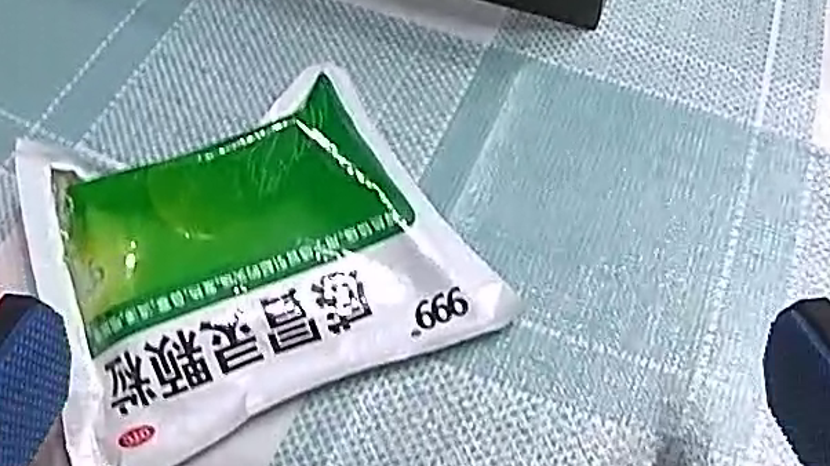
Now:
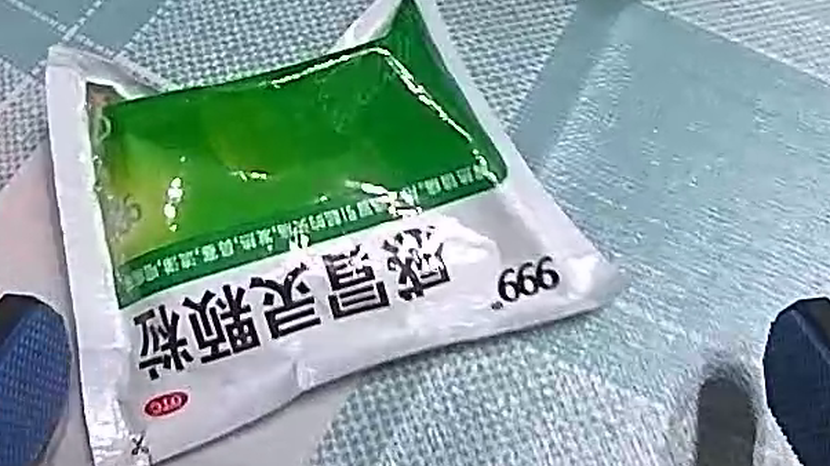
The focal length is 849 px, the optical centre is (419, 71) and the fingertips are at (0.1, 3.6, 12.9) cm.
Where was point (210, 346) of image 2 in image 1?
[170, 384]
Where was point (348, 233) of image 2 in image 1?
[282, 279]
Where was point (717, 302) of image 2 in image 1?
[617, 316]
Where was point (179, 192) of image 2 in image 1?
[135, 254]
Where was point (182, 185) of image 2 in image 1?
[137, 248]
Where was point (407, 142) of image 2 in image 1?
[327, 198]
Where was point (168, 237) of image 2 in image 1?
[128, 293]
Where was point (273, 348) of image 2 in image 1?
[224, 381]
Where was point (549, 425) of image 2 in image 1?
[469, 432]
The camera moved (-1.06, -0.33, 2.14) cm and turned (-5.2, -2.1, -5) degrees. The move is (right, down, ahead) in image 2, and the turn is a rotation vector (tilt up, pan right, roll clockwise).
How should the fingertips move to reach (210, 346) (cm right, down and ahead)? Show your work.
Same point in image 1: (170, 384)
Lens distortion: too large to triangulate
Estimated depth ≈ 11.7 cm
Right of the camera ≈ -3.1 cm
Down from the camera ≈ 4.0 cm
Offset = (right, down, depth) - fingertips = (-3.1, 4.0, 11.7) - (0.1, 3.6, 12.9) = (-3.2, 0.4, -1.2) cm
If I closed now, would that point be between the fingertips? maybe
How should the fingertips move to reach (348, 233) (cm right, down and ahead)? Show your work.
Same point in image 1: (282, 279)
Lens distortion: too large to triangulate
Estimated depth ≈ 12.6 cm
Right of the camera = (x - centre x) × depth / focal length = (348 - 419) × 12.6 / 849 = -1.1 cm
Down from the camera = (y - centre y) × depth / focal length = (233 - 71) × 12.6 / 849 = 2.4 cm
Offset = (right, down, depth) - fingertips = (-1.1, 2.4, 12.6) - (0.1, 3.6, 12.9) = (-1.2, -1.2, -0.3) cm
If I closed now, would that point be between the fingertips? maybe
